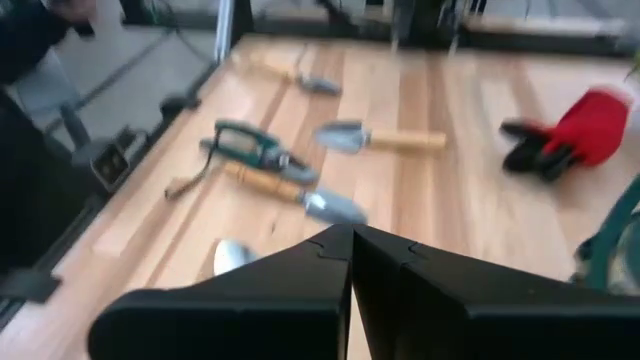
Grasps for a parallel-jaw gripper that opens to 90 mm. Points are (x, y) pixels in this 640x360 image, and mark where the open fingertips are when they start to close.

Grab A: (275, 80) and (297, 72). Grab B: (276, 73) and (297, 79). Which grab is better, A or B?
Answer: A

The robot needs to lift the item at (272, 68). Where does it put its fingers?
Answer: [[276, 84], [299, 69]]

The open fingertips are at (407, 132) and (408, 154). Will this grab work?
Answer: Yes

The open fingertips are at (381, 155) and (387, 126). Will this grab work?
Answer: Yes

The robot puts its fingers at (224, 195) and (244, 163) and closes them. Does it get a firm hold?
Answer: Yes

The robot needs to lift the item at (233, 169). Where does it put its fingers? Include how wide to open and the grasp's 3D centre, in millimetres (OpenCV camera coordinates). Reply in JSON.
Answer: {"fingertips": [[241, 199], [263, 170]], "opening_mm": 48, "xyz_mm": [-80, 3, 379]}

